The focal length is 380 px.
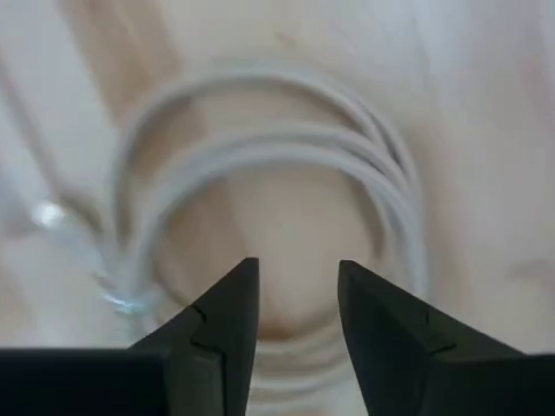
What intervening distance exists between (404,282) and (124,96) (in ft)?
0.511

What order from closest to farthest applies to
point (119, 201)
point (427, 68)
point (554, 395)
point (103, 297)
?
point (554, 395), point (427, 68), point (119, 201), point (103, 297)

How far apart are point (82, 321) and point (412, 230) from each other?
0.615ft

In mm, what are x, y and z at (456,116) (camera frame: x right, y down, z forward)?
(73, -38, 157)

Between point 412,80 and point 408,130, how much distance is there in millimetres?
20

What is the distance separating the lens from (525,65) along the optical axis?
0.486 ft

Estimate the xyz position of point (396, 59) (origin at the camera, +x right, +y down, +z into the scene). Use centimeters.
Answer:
(4.8, -6.0, 15.3)

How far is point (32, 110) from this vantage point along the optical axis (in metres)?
0.180

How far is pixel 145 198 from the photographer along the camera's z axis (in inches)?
7.05

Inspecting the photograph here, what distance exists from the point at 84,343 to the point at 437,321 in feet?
0.706

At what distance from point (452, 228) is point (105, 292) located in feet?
0.580

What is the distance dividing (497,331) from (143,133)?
192mm

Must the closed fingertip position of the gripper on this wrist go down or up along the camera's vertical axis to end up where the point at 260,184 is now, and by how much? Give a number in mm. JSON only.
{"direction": "up", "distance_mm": 30}

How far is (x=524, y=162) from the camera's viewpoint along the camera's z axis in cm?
15.8

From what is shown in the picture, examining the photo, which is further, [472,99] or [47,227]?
[47,227]

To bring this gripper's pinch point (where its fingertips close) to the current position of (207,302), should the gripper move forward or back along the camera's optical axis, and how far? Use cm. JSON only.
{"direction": "back", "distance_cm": 3.4}

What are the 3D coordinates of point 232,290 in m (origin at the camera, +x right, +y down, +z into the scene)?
(-0.010, 0.018, 0.082)

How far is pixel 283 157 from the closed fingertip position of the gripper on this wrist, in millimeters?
65

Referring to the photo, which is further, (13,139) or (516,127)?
(13,139)

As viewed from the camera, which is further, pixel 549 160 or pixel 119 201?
pixel 119 201

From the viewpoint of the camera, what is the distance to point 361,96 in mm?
156

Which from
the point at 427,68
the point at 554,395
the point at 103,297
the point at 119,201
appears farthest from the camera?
the point at 103,297

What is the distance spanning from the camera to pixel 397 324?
0.069 metres

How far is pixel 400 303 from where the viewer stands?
0.078 metres

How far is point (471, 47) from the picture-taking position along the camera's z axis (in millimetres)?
149

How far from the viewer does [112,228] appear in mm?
180

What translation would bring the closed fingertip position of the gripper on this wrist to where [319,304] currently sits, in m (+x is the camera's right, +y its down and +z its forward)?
(0.014, 0.028, 0.075)
